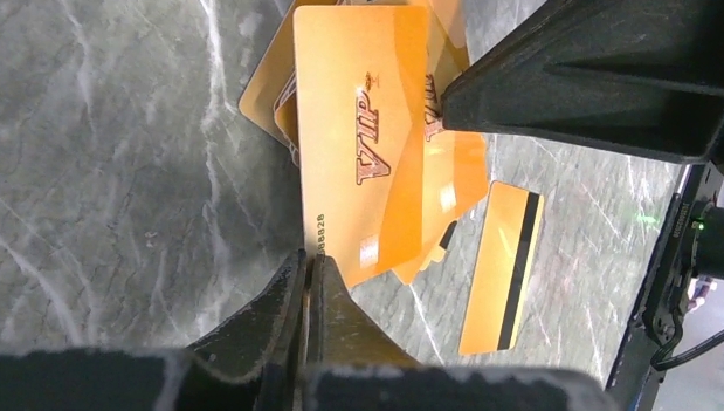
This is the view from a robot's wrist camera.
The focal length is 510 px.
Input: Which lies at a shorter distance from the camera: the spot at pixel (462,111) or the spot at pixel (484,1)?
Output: spot at pixel (462,111)
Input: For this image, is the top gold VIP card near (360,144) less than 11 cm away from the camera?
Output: nope
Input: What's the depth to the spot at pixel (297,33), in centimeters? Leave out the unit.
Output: 13.2
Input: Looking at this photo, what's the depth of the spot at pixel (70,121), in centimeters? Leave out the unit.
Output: 11.5
